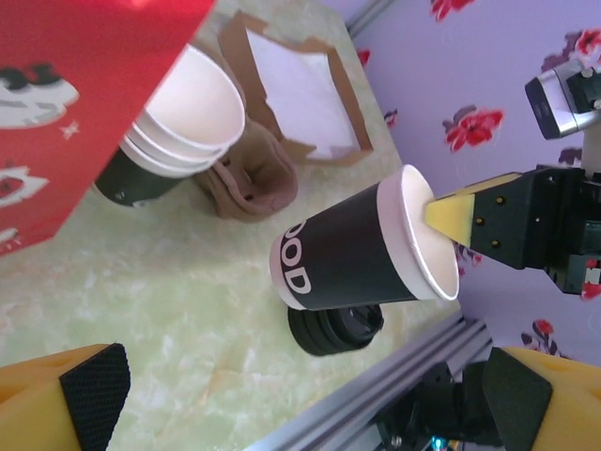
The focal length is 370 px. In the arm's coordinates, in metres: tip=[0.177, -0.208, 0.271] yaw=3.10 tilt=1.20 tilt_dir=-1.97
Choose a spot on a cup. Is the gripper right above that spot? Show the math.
Cup: pixel (347, 258)
Going straight down, the gripper lands at: (67, 405)
Offset right in the picture ≈ 0.088 m
Offset up in the picture ≈ 0.076 m
Picture right, in the arm's axes = (cos(yaw), sin(yaw)) = (cos(3.10), sin(3.10)) = (-0.999, 0.042)
Picture up, in the arm's axes = (-sin(yaw), cos(yaw)) = (-0.042, -0.999)
Move = offset right × picture right + offset up × picture up = 0.088 × (-0.999, 0.042) + 0.076 × (-0.042, -0.999) = (-0.091, -0.072) m
Target = tip + move = (0.177, -0.208) + (-0.091, -0.072) = (0.086, -0.280) m
Length of the move = √((-0.091)² + (-0.072)²) = 0.116 m
Lined up (within 0.02 m)? 0.116 ≥ 0.02, so no
